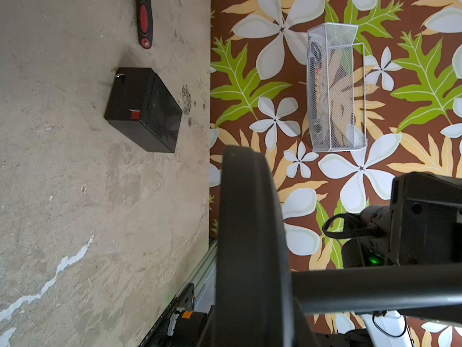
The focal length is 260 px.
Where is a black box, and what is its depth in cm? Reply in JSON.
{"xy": [144, 111], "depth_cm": 30.6}
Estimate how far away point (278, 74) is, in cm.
72.8
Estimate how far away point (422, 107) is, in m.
0.68
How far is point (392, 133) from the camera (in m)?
0.69
